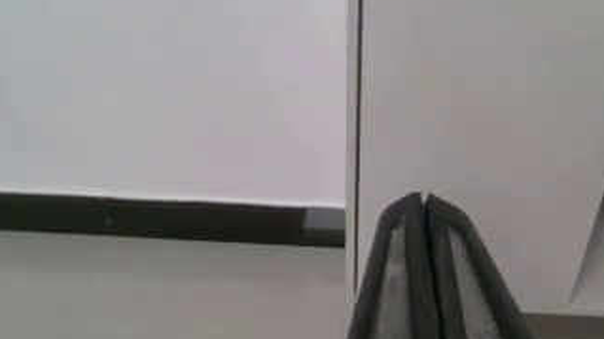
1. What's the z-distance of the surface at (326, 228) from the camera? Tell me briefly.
The depth of the surface at (326, 228) is 0.922 meters.
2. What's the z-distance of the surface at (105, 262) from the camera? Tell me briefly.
The depth of the surface at (105, 262) is 0.928 meters.
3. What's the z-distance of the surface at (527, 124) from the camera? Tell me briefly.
The depth of the surface at (527, 124) is 0.535 meters.
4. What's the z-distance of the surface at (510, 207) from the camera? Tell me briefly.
The depth of the surface at (510, 207) is 0.583 meters.
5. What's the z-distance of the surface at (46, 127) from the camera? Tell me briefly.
The depth of the surface at (46, 127) is 0.913 meters.
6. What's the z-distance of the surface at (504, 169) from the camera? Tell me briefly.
The depth of the surface at (504, 169) is 0.561 meters.
